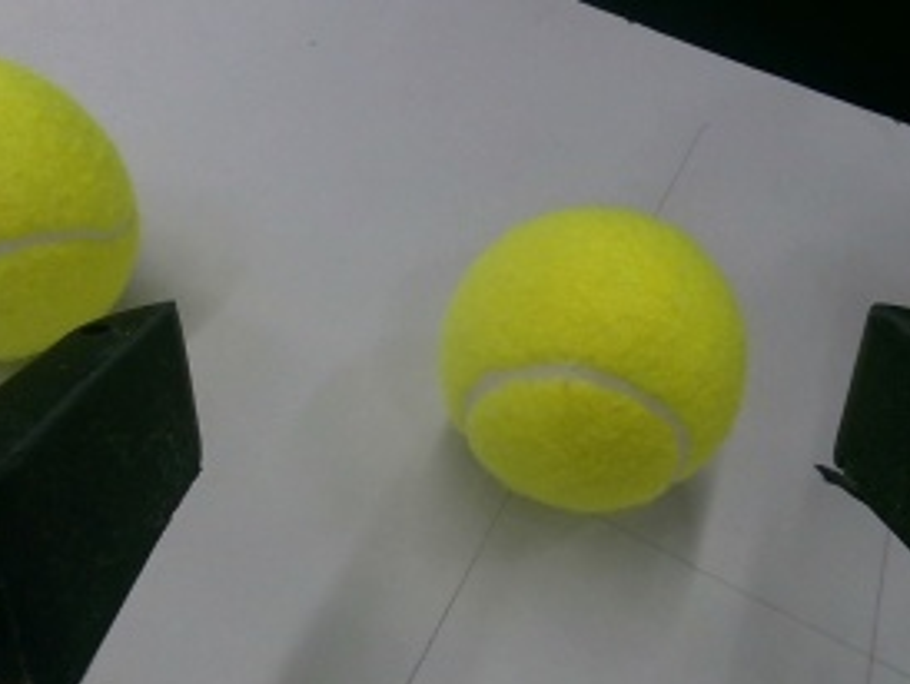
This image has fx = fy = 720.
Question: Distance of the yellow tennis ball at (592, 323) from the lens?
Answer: approx. 132 millimeters

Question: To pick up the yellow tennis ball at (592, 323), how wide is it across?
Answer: approx. 61 millimeters

